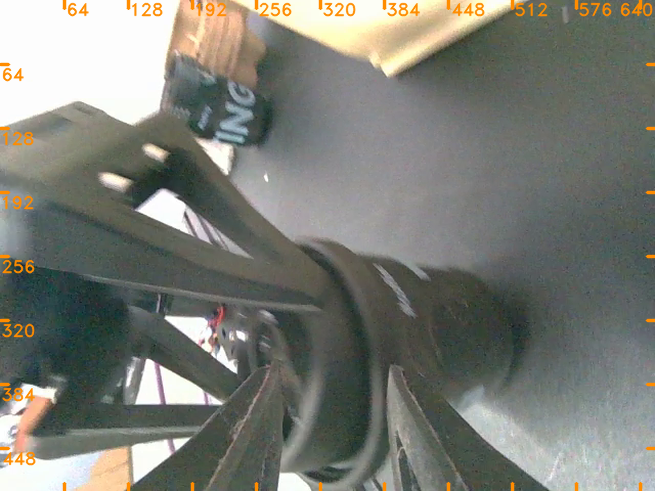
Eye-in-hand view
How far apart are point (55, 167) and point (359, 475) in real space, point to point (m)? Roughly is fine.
About 0.11 meters
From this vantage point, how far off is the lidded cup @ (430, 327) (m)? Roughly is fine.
About 0.14 meters
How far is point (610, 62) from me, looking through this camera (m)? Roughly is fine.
About 0.16 meters
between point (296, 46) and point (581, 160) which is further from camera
Point (296, 46)
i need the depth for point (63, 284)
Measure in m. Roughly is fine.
About 0.12 meters
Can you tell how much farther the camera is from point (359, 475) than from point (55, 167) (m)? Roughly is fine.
About 0.03 meters
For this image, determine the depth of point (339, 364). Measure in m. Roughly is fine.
About 0.11 meters
